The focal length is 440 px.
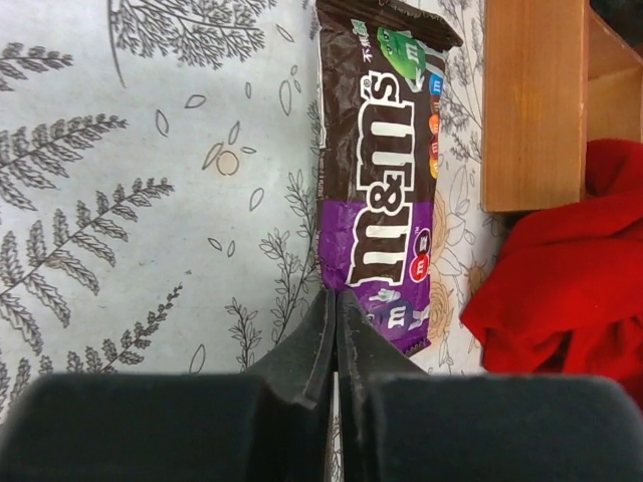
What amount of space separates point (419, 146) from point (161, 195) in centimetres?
8.6

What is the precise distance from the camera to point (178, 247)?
123 mm

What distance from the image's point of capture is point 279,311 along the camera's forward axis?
144 mm

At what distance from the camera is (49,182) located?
0.104 metres

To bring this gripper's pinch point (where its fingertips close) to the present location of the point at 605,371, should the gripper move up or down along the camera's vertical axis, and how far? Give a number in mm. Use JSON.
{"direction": "down", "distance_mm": 39}

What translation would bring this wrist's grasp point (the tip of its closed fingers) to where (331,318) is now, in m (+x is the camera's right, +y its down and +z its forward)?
(-0.003, 0.000, -0.035)

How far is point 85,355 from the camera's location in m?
0.108

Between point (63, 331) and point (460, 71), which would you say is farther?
point (460, 71)

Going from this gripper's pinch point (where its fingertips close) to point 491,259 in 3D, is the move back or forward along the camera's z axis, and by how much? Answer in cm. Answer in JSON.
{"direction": "forward", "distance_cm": 7.7}

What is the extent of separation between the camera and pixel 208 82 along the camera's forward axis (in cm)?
12.8

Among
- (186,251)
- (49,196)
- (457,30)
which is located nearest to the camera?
(49,196)

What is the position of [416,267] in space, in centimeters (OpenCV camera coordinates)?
(3.4, 1.0, 15.6)

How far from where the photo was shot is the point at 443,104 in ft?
0.653

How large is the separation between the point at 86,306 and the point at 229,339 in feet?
0.134

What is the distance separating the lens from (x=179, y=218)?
0.123 meters

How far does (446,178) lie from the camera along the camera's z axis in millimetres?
201

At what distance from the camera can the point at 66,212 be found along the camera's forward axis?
4.17 inches

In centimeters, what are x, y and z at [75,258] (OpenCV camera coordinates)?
(-6.0, 0.4, 10.7)

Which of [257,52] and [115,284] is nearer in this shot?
[115,284]

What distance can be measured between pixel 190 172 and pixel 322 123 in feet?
0.146

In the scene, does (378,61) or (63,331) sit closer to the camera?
(63,331)

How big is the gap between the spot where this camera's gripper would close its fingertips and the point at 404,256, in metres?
0.028

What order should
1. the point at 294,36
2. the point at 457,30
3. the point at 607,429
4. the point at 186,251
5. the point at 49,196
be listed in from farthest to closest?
the point at 457,30, the point at 294,36, the point at 186,251, the point at 49,196, the point at 607,429

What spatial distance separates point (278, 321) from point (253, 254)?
0.024m

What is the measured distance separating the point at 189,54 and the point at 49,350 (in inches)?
3.37

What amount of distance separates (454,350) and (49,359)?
166mm

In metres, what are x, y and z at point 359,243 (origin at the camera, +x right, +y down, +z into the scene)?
(0.012, 0.001, 0.142)
